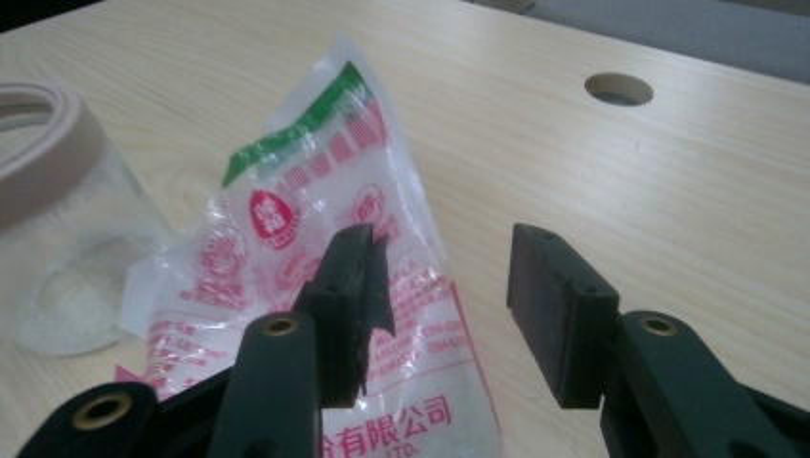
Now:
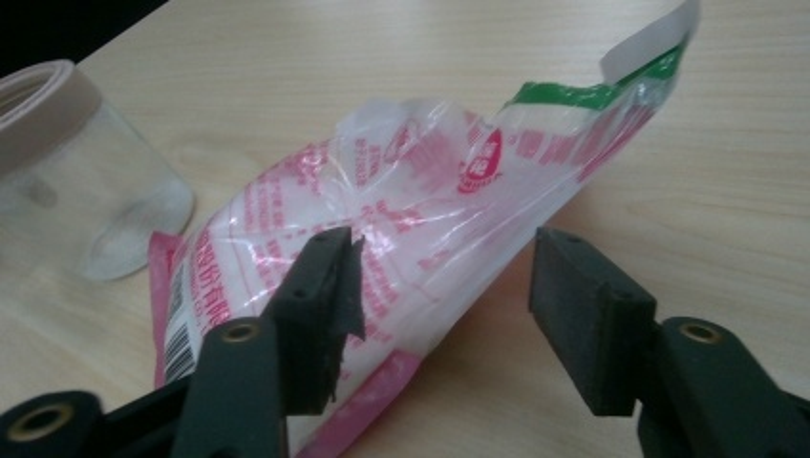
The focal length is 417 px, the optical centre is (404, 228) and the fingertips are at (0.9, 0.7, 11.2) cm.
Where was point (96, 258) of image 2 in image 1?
[43, 310]
